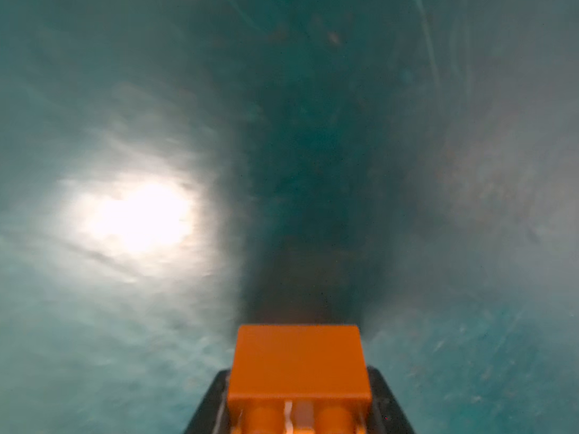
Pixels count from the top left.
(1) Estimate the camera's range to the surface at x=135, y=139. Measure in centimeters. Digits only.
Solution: 8.0
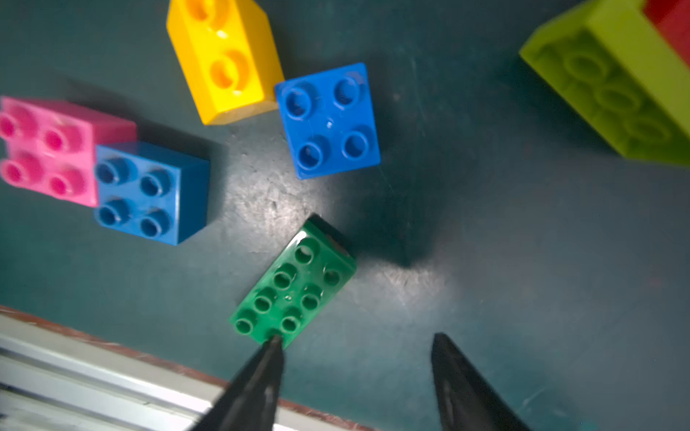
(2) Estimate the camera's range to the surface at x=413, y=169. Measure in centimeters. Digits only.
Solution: 10.8
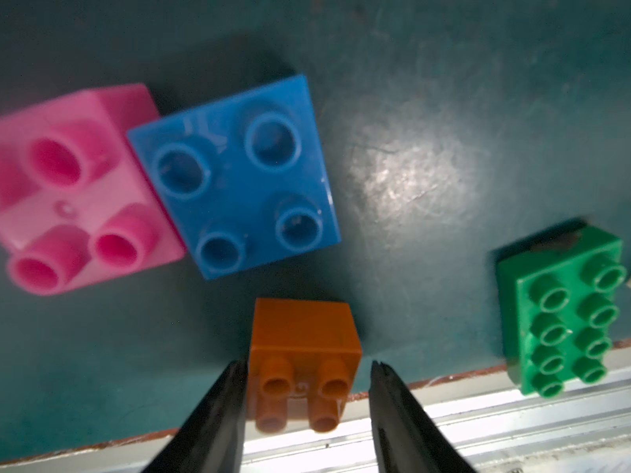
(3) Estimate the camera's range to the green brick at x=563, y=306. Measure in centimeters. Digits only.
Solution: 8.6
